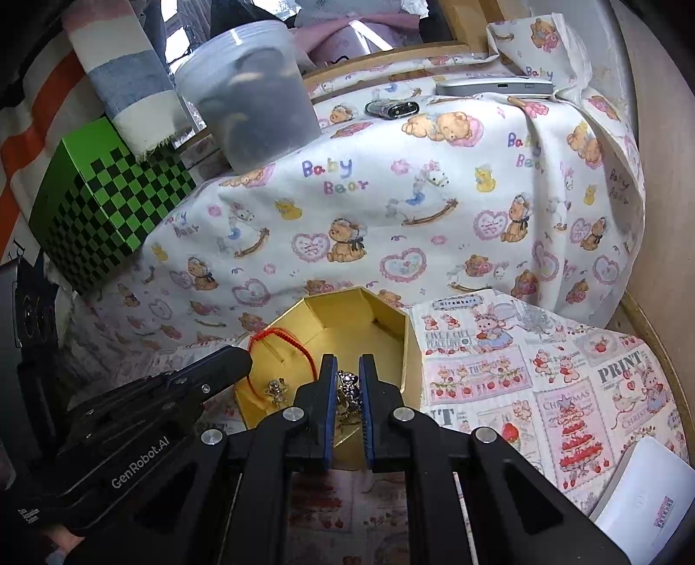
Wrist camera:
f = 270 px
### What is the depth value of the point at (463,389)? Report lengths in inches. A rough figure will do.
Approximately 6 inches.

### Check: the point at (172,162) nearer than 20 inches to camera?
yes

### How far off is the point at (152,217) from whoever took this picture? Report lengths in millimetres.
194 millimetres from the camera.

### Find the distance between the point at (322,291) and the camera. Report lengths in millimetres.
It's roughly 220 millimetres from the lens.

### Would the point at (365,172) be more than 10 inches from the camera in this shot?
no

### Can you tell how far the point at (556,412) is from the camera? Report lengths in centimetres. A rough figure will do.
12 centimetres or so.

